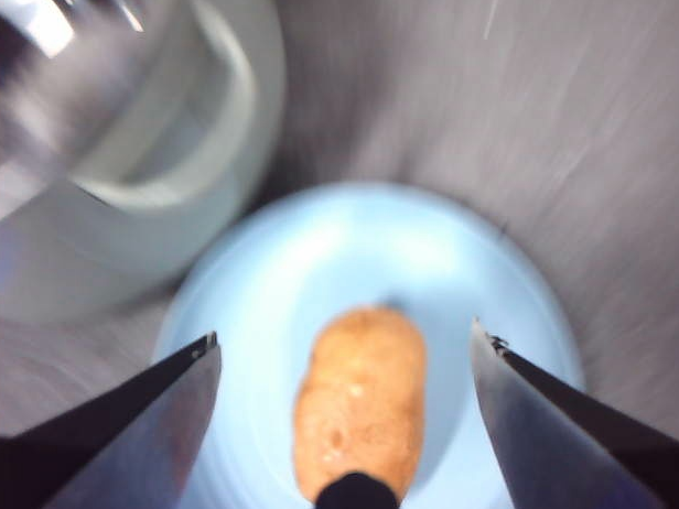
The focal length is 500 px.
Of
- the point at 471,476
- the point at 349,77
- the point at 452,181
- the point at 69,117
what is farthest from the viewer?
the point at 349,77

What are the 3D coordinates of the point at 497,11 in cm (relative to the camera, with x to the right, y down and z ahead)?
(9.1, -14.1, 28.6)

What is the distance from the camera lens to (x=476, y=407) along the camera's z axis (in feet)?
0.81

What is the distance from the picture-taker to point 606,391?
0.791 ft

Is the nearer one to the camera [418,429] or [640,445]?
[640,445]

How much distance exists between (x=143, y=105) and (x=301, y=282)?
0.438 ft

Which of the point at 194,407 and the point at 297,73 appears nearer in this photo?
the point at 194,407

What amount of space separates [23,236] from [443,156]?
201 millimetres

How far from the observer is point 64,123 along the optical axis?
0.475 ft

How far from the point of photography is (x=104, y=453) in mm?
78

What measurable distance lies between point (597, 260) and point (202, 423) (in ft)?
0.71

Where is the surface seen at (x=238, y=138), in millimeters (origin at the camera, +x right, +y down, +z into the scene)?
(-30, -35, 151)

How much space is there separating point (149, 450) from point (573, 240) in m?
0.23

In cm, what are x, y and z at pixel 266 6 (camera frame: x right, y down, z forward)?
(-3.5, -11.7, 23.5)

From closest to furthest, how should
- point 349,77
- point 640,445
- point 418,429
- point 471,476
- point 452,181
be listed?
point 640,445 < point 418,429 < point 471,476 < point 452,181 < point 349,77

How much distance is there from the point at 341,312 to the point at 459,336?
0.06 metres

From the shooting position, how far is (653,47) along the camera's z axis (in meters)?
0.27

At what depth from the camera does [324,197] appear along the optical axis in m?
0.25

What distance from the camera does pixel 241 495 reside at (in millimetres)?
250

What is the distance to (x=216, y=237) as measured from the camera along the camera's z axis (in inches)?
10.02

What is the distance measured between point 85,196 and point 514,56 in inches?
9.23

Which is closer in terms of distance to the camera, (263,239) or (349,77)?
(263,239)

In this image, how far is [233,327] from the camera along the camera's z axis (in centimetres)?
26.5
